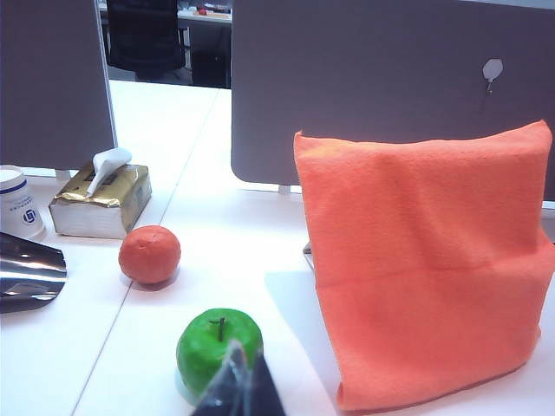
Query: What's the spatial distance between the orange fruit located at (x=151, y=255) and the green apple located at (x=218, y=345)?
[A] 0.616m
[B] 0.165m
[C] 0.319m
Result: B
